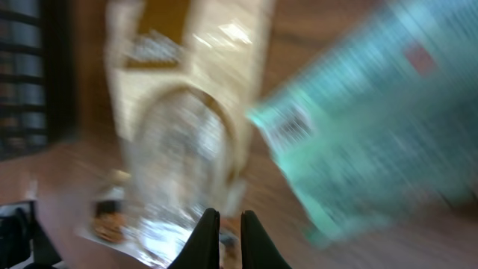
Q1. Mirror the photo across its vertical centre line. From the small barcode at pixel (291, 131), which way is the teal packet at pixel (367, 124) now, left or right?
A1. left

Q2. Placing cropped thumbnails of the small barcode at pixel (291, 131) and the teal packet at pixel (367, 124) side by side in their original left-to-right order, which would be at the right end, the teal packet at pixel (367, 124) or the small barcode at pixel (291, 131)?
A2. the teal packet

